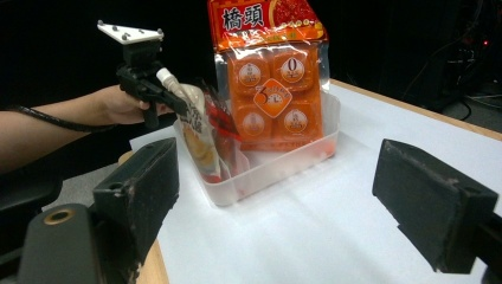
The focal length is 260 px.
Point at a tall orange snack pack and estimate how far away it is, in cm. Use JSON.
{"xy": [269, 33], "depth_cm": 40.8}
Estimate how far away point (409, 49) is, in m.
1.39
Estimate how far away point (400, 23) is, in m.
1.36
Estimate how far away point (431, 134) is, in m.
0.42
